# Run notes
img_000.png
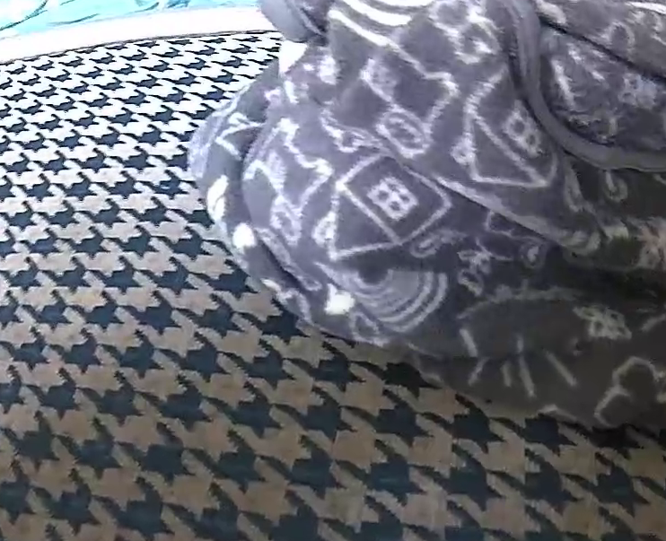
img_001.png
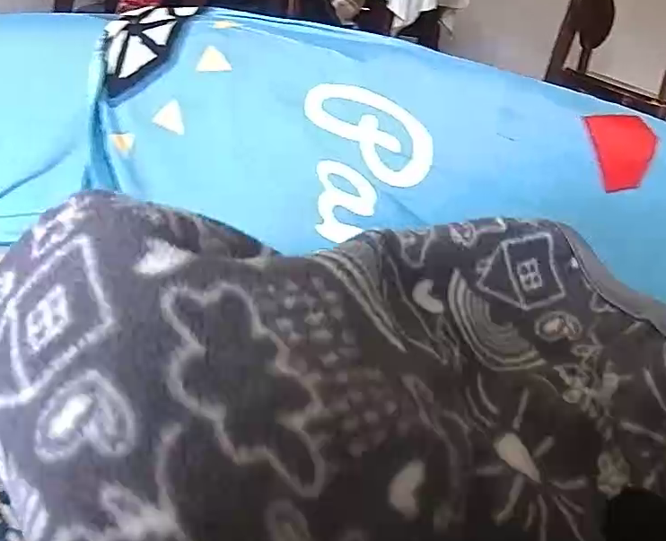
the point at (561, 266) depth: 22.0 centimeters
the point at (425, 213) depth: 43.7 centimeters
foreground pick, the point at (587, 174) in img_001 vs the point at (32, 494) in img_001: the point at (32, 494) in img_001
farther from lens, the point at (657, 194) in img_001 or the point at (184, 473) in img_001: the point at (657, 194) in img_001
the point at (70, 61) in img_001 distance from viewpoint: 41.7 centimeters
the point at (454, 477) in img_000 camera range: 20.9 centimeters
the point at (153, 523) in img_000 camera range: 19.7 centimeters
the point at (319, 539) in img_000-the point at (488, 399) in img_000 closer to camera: the point at (319, 539) in img_000
